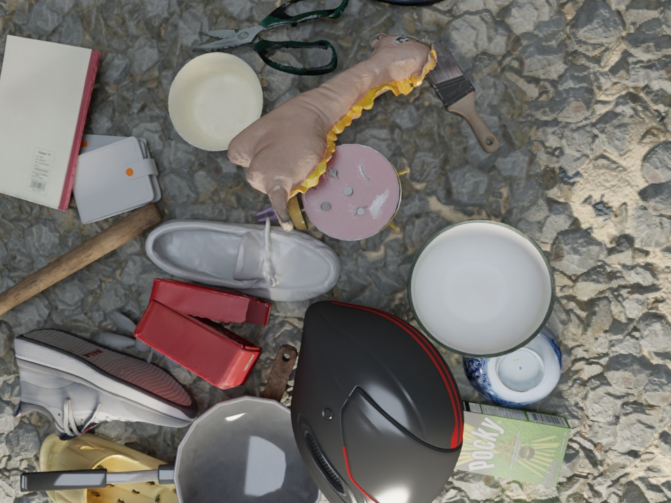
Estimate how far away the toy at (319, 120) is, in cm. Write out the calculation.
Edge pixels: (430, 45), (277, 218)
True size across the line of sight ≈ 25.4 cm
Apparent size = √((430 − 277)² + (218 − 45)²) = 231 px
Focal length ≈ 640 px
Depth = focal length × true size / apparent size = 640 × 25.4 / 231 = 70.4 cm
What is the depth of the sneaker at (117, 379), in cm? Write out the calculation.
Edge pixels: (14, 347), (197, 413)
True size across the line of sight ≈ 25.4 cm
Apparent size = √((197 − 14)² + (413 − 347)²) = 195 px
Depth = focal length × true size / apparent size = 640 × 25.4 / 195 = 83.4 cm
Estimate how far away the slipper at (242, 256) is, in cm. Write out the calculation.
Edge pixels: (150, 232), (338, 278)
True size across the line of sight ≈ 24.1 cm
Apparent size = √((338 − 150)² + (278 − 232)²) = 194 px
Depth = focal length × true size / apparent size = 640 × 24.1 / 194 = 79.5 cm
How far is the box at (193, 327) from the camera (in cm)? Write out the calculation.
Edge pixels: (146, 307), (261, 353)
True size across the line of sight ≈ 14.5 cm
Apparent size = √((261 − 146)² + (353 − 307)²) = 124 px
Depth = focal length × true size / apparent size = 640 × 14.5 / 124 = 74.8 cm
